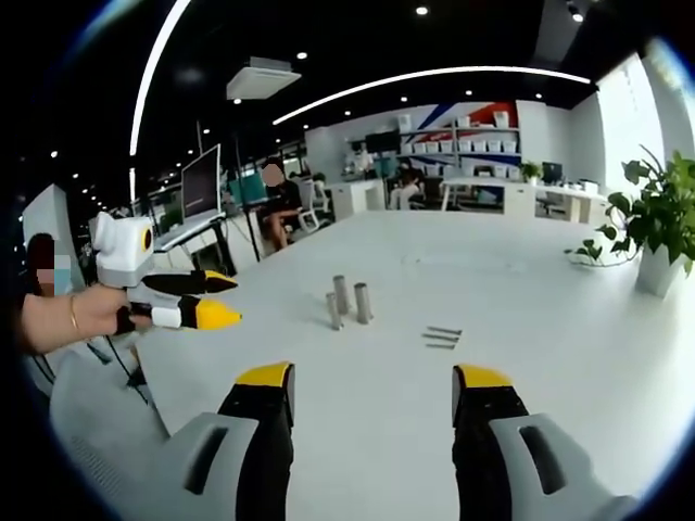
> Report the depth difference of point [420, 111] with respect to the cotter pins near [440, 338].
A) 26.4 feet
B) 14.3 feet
B) 14.3 feet
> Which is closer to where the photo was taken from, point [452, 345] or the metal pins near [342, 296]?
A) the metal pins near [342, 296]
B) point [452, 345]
B) point [452, 345]
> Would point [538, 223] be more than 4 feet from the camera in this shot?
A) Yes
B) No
B) No
